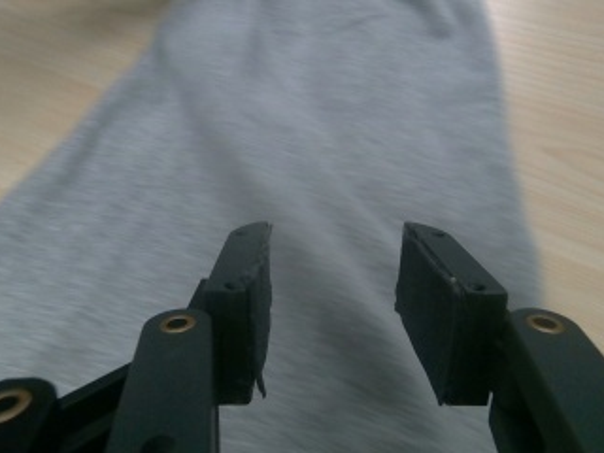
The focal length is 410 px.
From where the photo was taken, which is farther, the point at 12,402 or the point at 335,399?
the point at 335,399

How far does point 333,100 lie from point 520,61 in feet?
0.412

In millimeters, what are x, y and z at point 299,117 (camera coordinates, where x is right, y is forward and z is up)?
(-2, 228, 60)

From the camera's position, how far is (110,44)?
27.0 cm

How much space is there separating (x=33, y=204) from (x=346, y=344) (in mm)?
159

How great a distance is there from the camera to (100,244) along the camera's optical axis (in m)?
0.180

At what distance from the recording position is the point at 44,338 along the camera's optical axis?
6.14 inches

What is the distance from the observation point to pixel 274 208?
0.631 feet

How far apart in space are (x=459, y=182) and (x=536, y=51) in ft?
0.436

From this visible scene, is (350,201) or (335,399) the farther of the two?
(350,201)

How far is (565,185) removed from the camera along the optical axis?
20.0cm

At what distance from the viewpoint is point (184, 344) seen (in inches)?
2.47

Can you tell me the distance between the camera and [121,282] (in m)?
0.170

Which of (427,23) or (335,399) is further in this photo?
(427,23)

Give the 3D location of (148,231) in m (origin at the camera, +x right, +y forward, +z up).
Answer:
(-0.070, 0.184, -0.002)

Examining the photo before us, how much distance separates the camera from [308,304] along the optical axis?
0.544 ft

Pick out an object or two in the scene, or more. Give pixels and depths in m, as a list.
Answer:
- shorts (314, 142): 0.217 m

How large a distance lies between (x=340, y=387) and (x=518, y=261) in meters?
0.095
